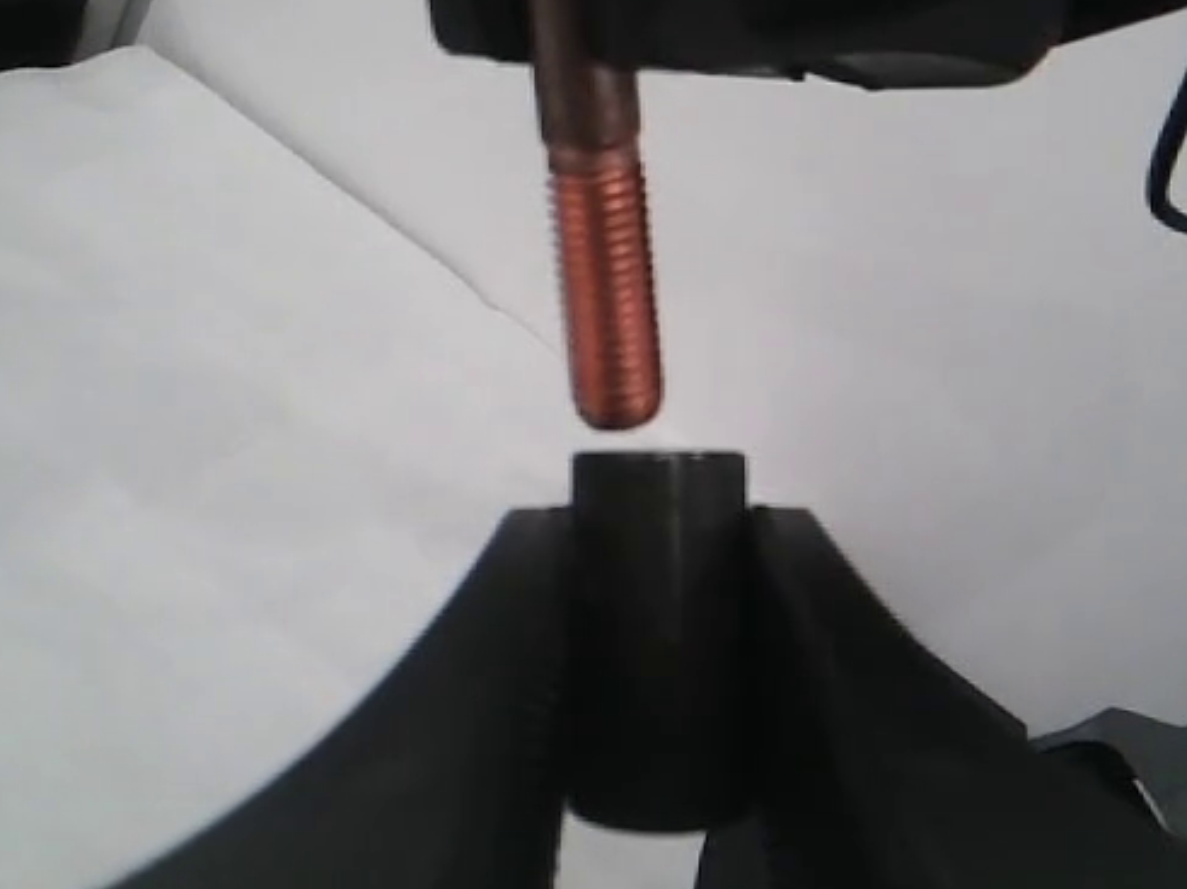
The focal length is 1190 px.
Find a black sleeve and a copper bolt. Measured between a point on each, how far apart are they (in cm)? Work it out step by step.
Black sleeve: pixel (658, 718), depth ≈ 10.5 cm
Copper bolt: pixel (598, 266), depth ≈ 11.0 cm
Difference across the image ≈ 4.0 cm
Depth difference = 11.0 - 10.5 = 0.5 cm
Total distance = √(difference across the image² + depth difference²) = √(4.0² + 0.5²) = 4.0 cm
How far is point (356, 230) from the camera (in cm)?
82.2
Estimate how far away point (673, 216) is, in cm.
80.4
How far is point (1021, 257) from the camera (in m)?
0.735
